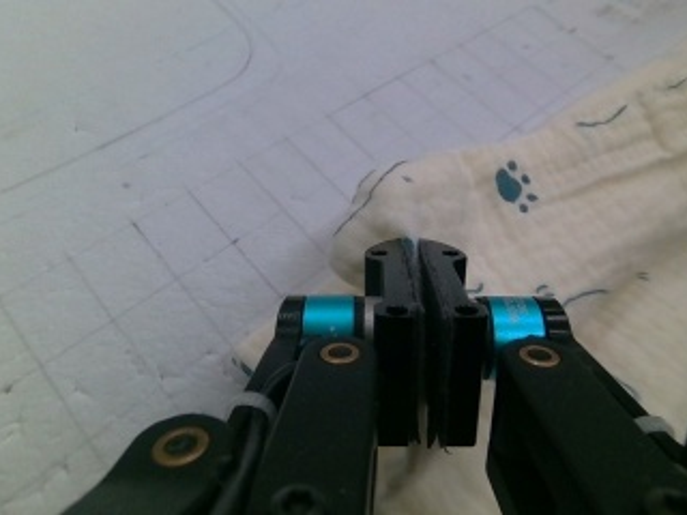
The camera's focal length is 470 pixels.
Which of pixel 417,254 or pixel 140,78 is the shorter distance from the camera?
Answer: Pixel 417,254 is closest.
Depth estimate for pixel 129,398, please. Roughly is fine.
Answer: It's 12 cm away.
Pixel 509,329 from pixel 106,179, distance? Roughly is fine.
Answer: I get 13 cm.
Would pixel 458,404 be more than 4 cm from the camera in this shot? (Y/N)
Answer: Y.
need distance pixel 129,398 to pixel 458,404
Roughly is fine.
Answer: Approximately 8 cm.
